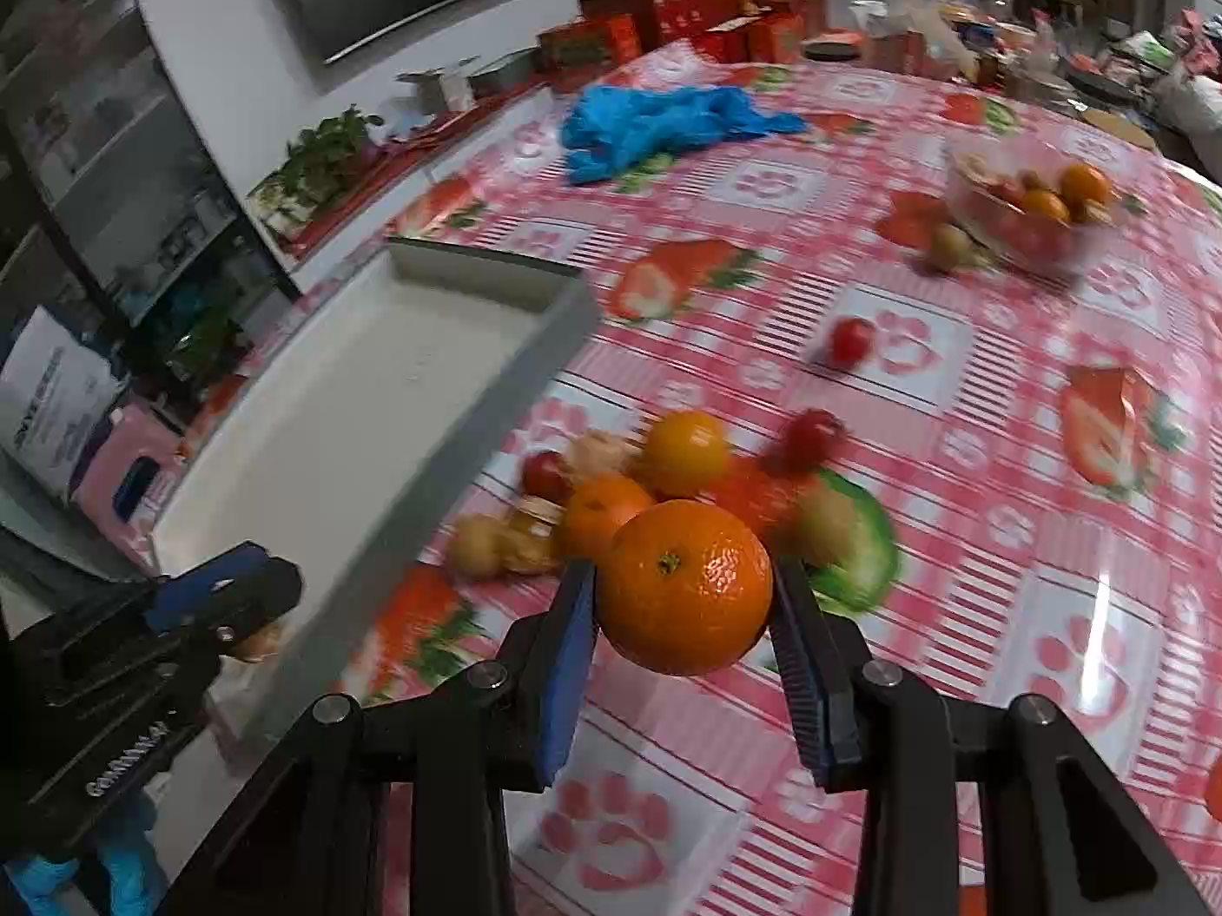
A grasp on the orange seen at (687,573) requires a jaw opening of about 1.4 in.
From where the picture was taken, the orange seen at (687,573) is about 3.9 in away.
